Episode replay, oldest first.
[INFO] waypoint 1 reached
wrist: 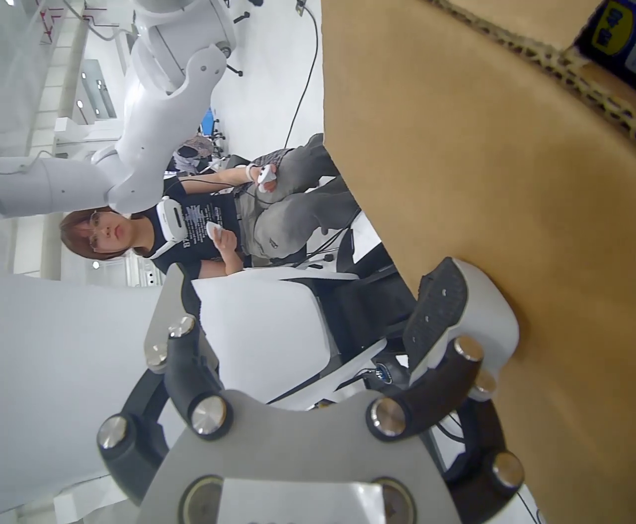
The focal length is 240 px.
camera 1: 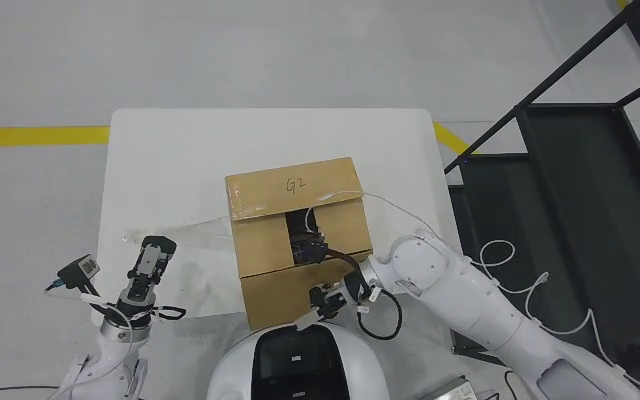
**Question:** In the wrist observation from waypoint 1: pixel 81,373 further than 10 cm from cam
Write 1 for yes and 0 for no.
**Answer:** 1

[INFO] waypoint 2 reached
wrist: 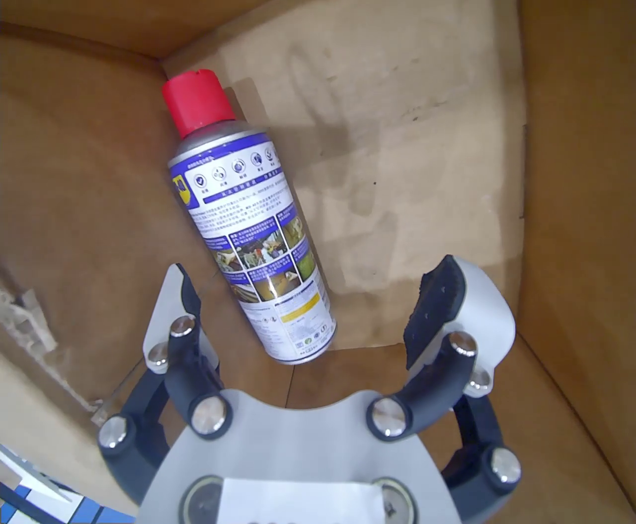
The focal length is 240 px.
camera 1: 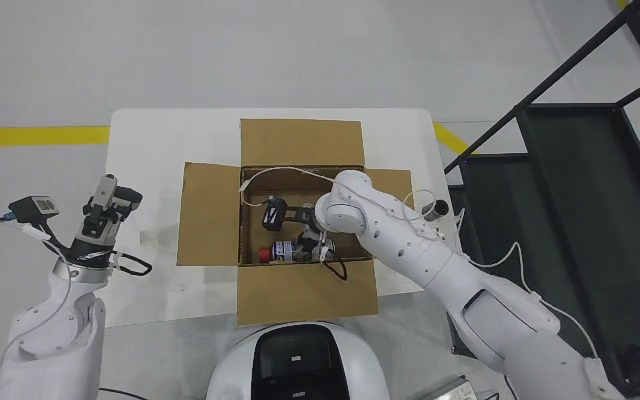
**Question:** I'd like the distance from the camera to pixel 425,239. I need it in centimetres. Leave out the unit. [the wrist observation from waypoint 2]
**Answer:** 18.3

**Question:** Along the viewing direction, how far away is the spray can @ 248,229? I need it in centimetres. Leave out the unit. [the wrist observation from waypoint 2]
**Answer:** 13.1

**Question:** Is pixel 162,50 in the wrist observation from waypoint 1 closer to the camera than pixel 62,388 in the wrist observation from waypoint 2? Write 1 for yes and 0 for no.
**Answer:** 0

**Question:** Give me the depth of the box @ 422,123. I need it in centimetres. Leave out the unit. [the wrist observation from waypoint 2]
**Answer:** 14.7

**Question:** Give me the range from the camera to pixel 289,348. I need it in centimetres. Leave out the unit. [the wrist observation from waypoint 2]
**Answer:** 16.9

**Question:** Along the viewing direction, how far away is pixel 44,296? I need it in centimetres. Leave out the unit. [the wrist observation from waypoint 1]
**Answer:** 23.2

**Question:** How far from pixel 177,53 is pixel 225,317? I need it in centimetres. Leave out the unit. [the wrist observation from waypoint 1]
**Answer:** 31.3

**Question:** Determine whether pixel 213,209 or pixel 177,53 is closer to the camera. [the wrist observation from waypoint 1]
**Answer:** pixel 177,53

